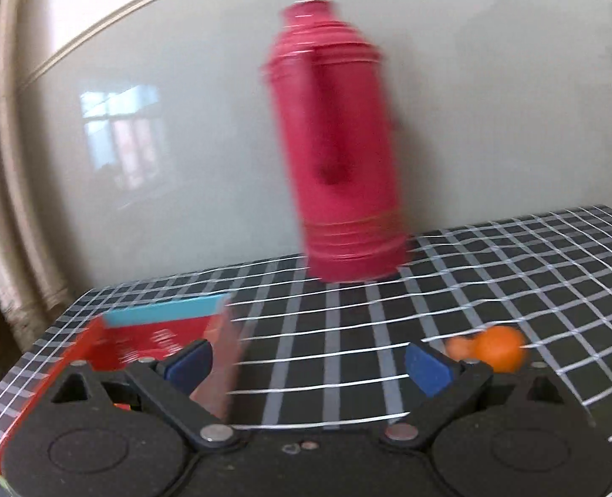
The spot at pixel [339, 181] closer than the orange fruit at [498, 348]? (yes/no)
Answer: no
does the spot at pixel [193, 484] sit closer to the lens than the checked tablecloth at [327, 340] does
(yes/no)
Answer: yes
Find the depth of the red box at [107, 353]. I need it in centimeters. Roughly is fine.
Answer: 30 centimeters
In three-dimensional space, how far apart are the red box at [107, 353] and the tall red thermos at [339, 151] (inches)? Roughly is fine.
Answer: 14 inches
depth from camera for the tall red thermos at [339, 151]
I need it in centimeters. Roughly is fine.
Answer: 33 centimeters
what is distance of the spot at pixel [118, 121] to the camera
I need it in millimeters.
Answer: 488 millimeters
